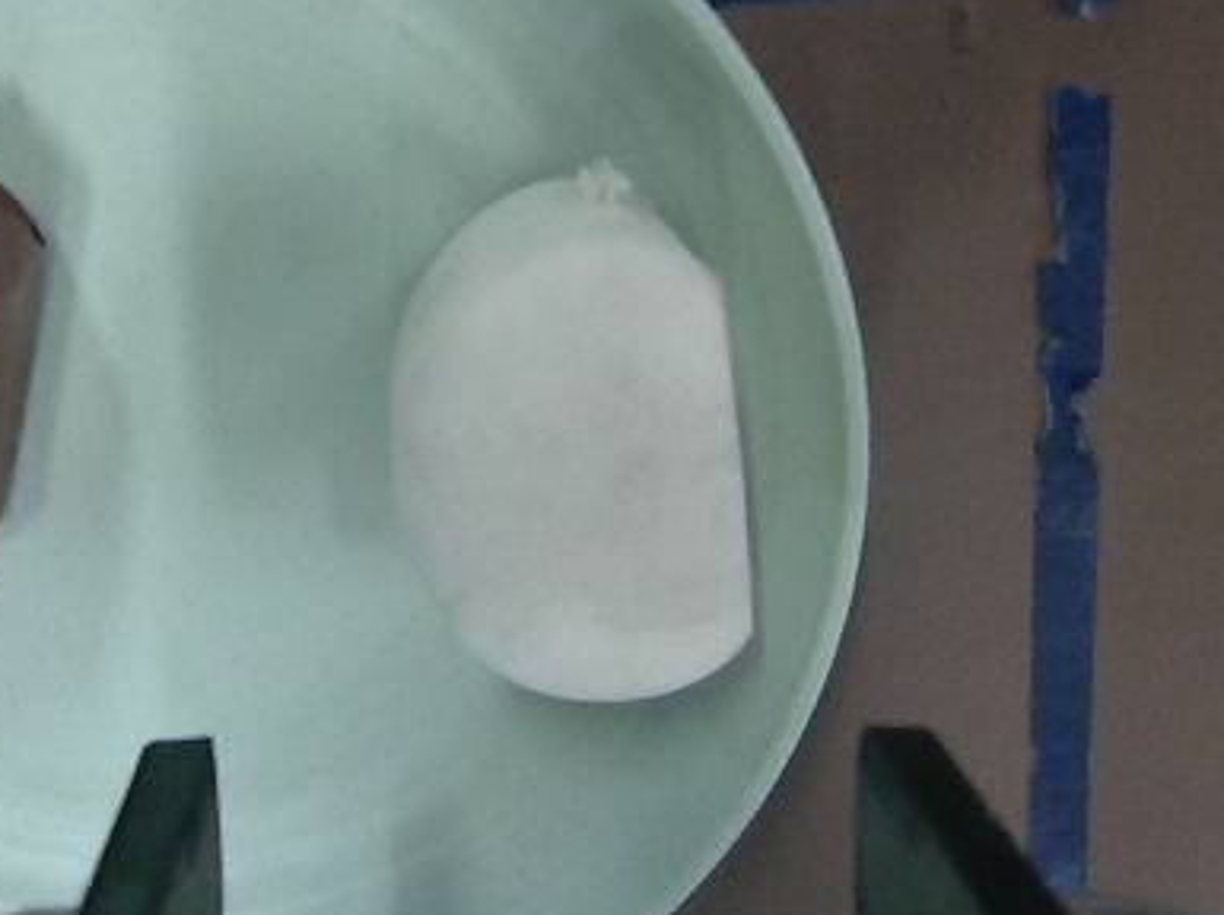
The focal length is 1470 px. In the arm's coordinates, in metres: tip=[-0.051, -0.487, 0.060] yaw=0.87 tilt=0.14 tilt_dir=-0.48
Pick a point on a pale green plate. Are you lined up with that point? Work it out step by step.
Pale green plate: at (252, 4)
Spot straight below the gripper: (513, 695)
Error right in the image ≈ -0.031 m
Error up in the image ≈ 0.084 m
Image right, in the arm's axes = (cos(yaw), sin(yaw)) = (cos(0.87), sin(0.87)) = (0.645, 0.764)
Image up, in the arm's axes = (-sin(yaw), cos(yaw)) = (-0.764, 0.645)
Move = error right × image right + error up × image up = -0.031 × (0.645, 0.764) + 0.084 × (-0.764, 0.645) = (-0.084, 0.030) m
New position = tip + move = (-0.051, -0.487) + (-0.084, 0.030) = (-0.135, -0.457) m
Length of the move = √((-0.084)² + 0.030²) = 0.089 m
Lined up (within 0.02 m)? 0.089 ≥ 0.02, so no
